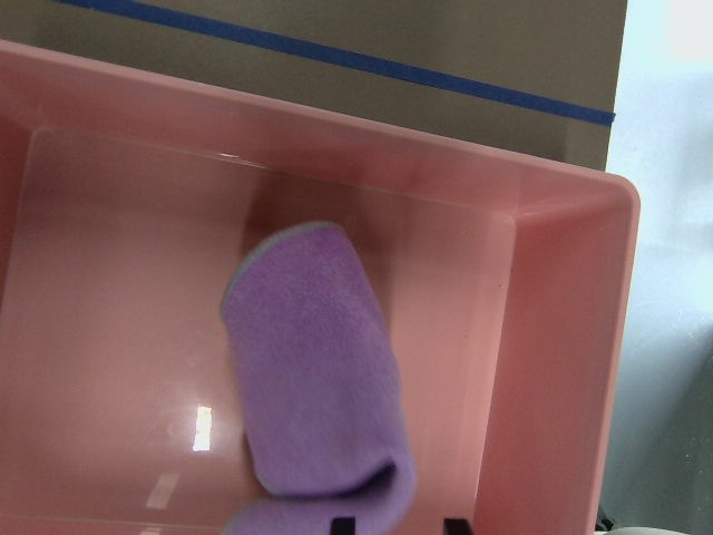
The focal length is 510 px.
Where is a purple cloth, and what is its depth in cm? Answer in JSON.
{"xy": [315, 362], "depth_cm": 26.1}
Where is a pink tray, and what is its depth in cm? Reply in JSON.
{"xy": [142, 178], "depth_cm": 30.1}
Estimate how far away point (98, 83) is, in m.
0.218
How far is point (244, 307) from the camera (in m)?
0.275
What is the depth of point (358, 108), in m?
0.331
